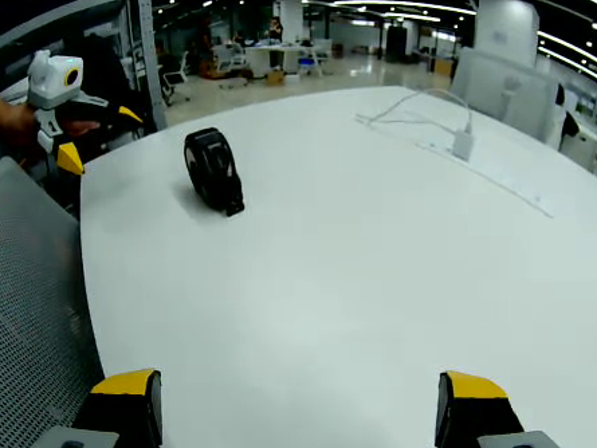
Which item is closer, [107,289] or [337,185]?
[107,289]

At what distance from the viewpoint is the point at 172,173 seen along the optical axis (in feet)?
1.347

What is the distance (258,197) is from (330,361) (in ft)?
0.688

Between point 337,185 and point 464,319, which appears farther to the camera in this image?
point 337,185

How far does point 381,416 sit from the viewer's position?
14.5cm

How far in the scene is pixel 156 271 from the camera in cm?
24.0

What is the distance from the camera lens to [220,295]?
0.221 metres

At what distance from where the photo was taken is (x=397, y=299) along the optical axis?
8.50 inches

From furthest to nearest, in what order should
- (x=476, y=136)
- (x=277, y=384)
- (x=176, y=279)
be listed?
(x=476, y=136), (x=176, y=279), (x=277, y=384)

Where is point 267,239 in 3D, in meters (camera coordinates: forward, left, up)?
(0.273, 0.030, -0.015)

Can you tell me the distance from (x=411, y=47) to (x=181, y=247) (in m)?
6.116

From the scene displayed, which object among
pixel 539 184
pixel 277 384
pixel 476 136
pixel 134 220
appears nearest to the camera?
pixel 277 384

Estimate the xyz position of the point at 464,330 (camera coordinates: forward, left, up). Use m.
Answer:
(0.188, -0.133, -0.084)

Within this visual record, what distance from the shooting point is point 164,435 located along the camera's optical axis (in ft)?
0.429

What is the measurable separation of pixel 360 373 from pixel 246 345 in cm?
8.2

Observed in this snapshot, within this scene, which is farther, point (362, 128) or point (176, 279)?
point (362, 128)

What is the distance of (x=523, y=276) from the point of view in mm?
223

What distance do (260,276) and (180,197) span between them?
0.591 feet

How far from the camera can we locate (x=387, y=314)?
0.206 meters

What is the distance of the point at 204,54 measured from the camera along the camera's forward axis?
4.545 metres

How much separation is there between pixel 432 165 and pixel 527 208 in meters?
0.164

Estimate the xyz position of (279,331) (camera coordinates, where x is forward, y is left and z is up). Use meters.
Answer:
(0.197, 0.014, -0.079)

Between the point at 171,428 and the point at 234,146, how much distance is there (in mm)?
427
